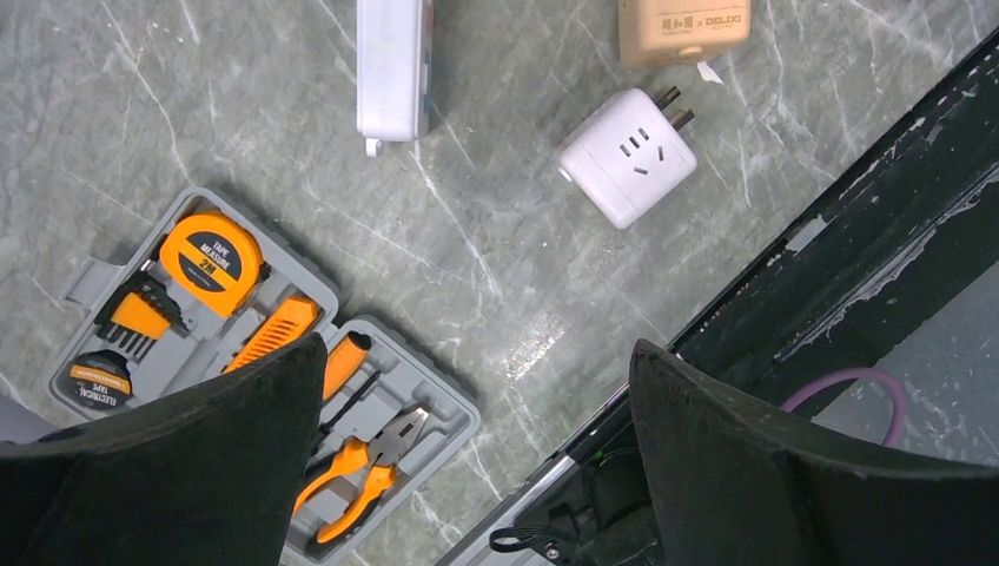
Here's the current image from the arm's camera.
Question: If you convert top-origin pixel y to y-up coordinates using y' = height - y, which has the smaller y', the white cube adapter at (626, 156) or the beige cube plug?
[A] the white cube adapter [B] the beige cube plug
Answer: A

Question: Would swinging the camera right bring the beige cube plug closer to the middle of the image?
[A] yes [B] no
Answer: A

Question: If the left side of the image is trimmed away right up to the gripper, is the beige cube plug removed?
[A] no [B] yes
Answer: A

Question: If you had to nudge the white cube adapter out of the gripper's reach, which direction, left or right, in the camera frame would you nudge it?
[A] left [B] right
Answer: B

